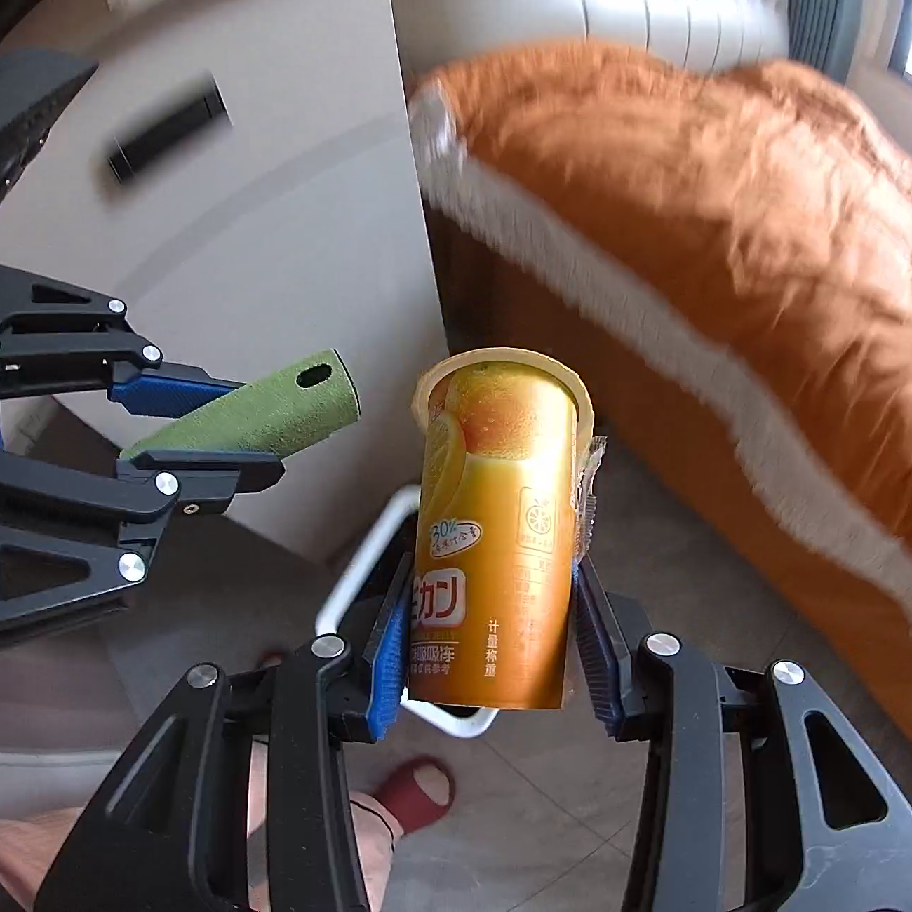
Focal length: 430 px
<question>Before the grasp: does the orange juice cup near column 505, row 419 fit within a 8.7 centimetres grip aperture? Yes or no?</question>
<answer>Yes.</answer>
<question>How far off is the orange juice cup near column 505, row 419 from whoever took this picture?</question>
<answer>10.7 centimetres.</answer>
